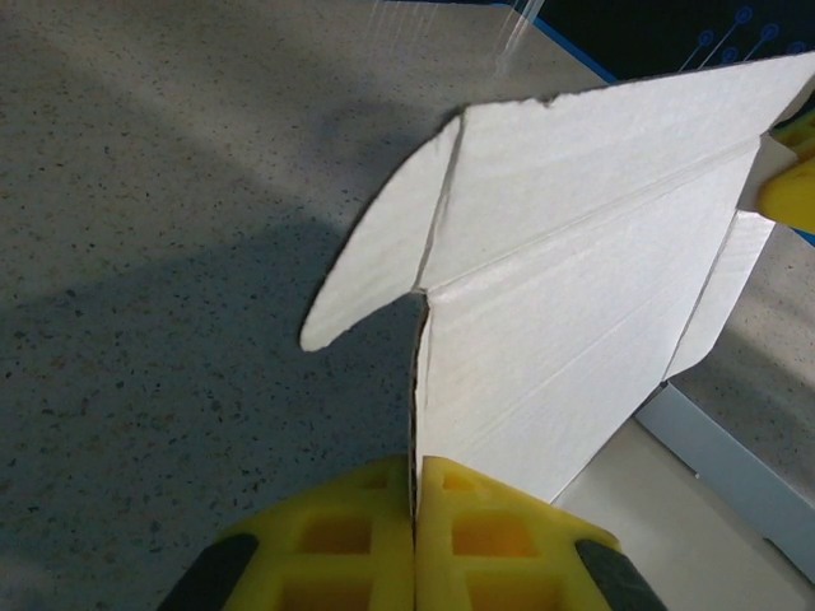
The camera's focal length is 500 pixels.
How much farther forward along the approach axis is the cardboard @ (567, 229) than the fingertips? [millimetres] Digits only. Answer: 27
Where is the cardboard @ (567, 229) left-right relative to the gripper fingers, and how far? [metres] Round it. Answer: 0.03 right
